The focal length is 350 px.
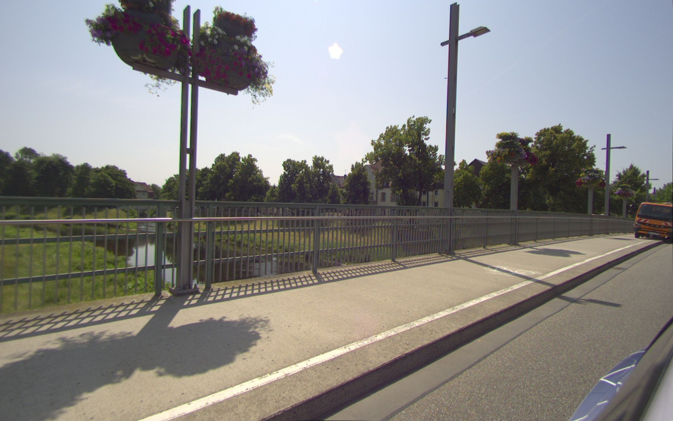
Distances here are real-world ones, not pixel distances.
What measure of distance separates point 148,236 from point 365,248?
439 cm

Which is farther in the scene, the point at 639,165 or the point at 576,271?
the point at 639,165

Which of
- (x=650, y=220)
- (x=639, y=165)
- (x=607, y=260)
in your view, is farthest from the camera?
(x=639, y=165)

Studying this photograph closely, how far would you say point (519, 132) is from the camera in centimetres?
1267

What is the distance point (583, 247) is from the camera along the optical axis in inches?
492

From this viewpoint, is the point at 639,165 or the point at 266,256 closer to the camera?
the point at 266,256

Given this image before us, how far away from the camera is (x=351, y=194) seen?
79667mm

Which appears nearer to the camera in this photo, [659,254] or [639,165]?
[659,254]

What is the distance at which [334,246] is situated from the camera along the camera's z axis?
7.00 m

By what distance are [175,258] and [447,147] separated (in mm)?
7914

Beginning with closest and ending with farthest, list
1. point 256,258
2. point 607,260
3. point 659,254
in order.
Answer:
point 256,258 → point 607,260 → point 659,254

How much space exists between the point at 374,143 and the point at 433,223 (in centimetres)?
5571

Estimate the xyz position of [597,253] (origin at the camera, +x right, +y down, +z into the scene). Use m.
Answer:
(8.51, 1.43, 11.14)

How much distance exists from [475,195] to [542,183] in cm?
1152

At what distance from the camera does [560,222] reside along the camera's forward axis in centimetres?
1705

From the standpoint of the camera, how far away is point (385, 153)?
58.3 meters

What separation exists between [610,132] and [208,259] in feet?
98.4

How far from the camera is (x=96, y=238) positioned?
4299 millimetres

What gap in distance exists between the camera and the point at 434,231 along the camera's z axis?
950 centimetres

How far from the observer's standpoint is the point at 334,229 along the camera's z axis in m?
7.03

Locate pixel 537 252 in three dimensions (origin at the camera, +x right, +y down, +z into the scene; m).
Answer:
(6.24, 1.35, 10.58)

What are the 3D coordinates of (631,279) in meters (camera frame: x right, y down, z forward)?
(6.60, 1.54, 7.68)

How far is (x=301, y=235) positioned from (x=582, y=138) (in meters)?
57.9
